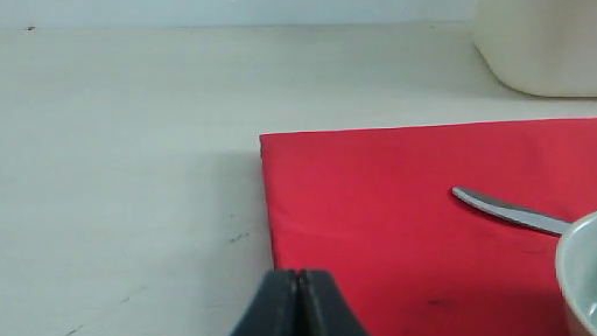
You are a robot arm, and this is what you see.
Input: Is the target, the red cloth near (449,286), left or right of where the fingers are?
1: left 2: right
Output: 2
Input: Would moving the gripper 100 mm in its pointing direction leave it still before the red cloth?
1: Yes 2: No
Output: 1
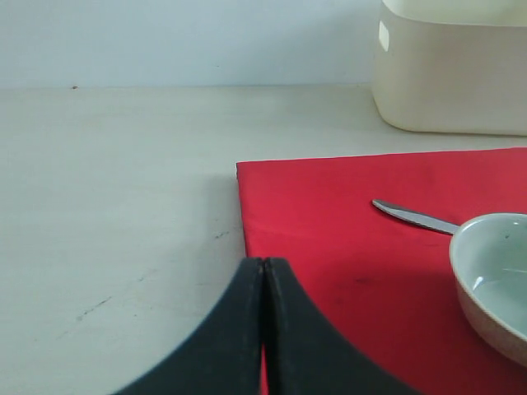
Input: Is the target, the knife, left or right of where the fingers are?
1: left 2: right
Output: 2
Input: Would moving the gripper 120 mm in its pointing direction leave it still before the knife?
1: Yes 2: No
Output: 1
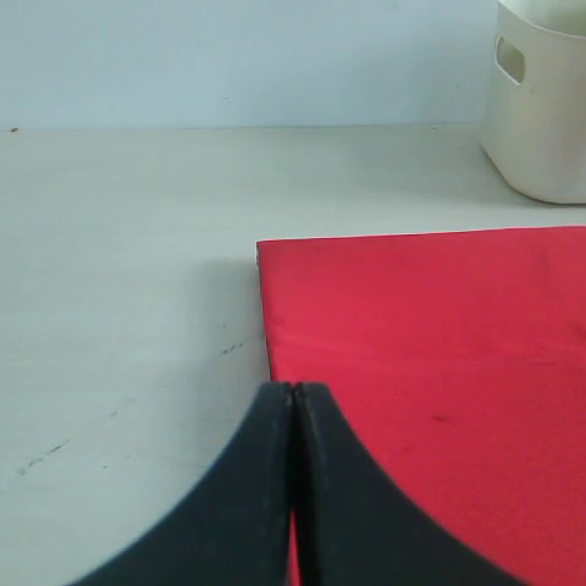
Input: Is the target, the red cloth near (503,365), left or right of where the fingers are?
1: right 2: left
Output: 1
Input: Would moving the gripper 100 mm in its pointing direction leave it still before the red cloth?
1: No 2: Yes
Output: 2
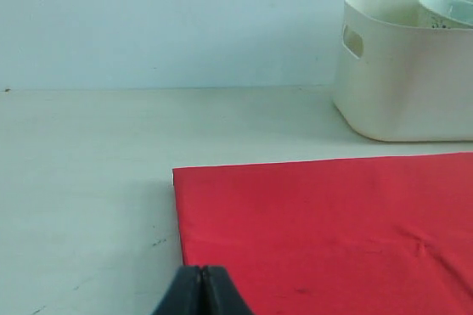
Input: Is the target, the red cloth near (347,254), left or right of where the fingers are?
1: left 2: right
Output: 2
Input: Would moving the gripper 300 mm in its pointing direction leave it still before the red cloth?
1: Yes 2: No
Output: 2
